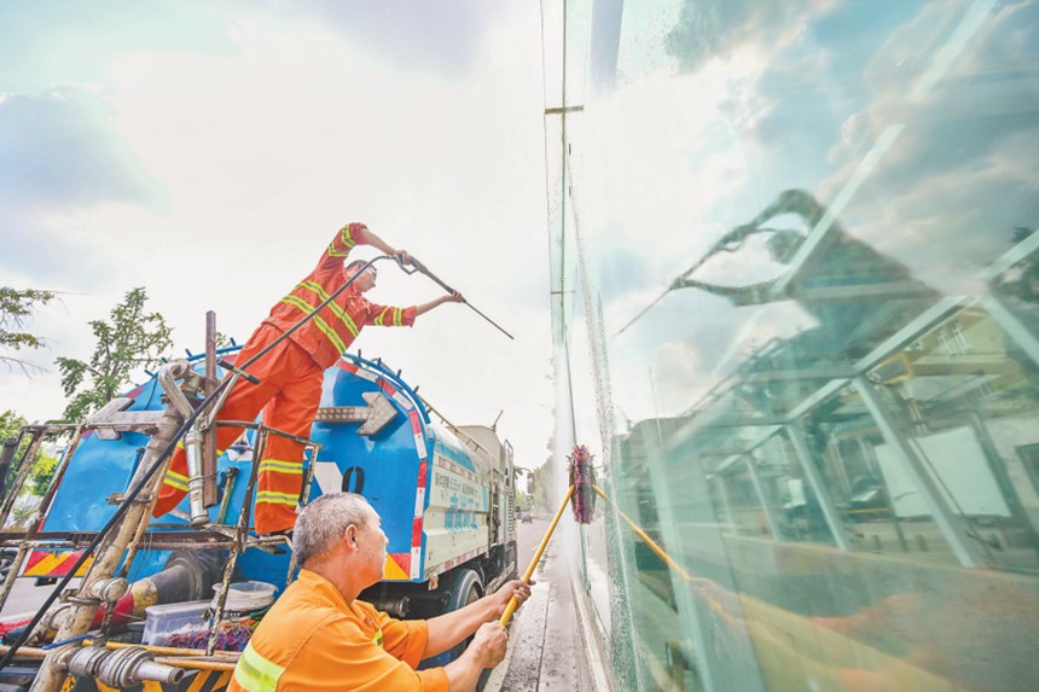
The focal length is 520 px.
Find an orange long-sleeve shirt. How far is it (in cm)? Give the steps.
Location: (332, 647)
Endpoints: (250, 640), (446, 674)
Size in the image = √((446 - 250)² + (674 - 640)²) = 199 px
Physical size ≈ 54.1 cm
Distance from the camera = focal length · physical size / size in the image = 520 · 54.1 / 199 = 141.4 cm
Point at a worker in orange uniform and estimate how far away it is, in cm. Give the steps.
Location: (299, 371)
Endpoints: (158, 516), (378, 238)
Size in the image = √((378 - 158)² + (516 - 238)²) = 355 px
Physical size ≈ 176.8 cm
Distance from the camera = focal length · physical size / size in the image = 520 · 176.8 / 355 = 259.0 cm
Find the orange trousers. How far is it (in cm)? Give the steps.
Location: (280, 412)
Endpoints: (256, 530), (295, 344)
Size in the image = √((295 - 256)² + (530 - 344)²) = 190 px
Physical size ≈ 89.5 cm
Distance from the camera = focal length · physical size / size in the image = 520 · 89.5 / 190 = 244.9 cm
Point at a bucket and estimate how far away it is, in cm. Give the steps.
Location: (244, 597)
Endpoints: (210, 603), (273, 593)
Size in the image = √((273 - 210)² + (603 - 593)²) = 64 px
Physical size ≈ 27.9 cm
Distance from the camera = focal length · physical size / size in the image = 520 · 27.9 / 64 = 226.7 cm
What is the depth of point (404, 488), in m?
2.775
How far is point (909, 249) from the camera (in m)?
0.652
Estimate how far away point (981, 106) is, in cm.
62.1
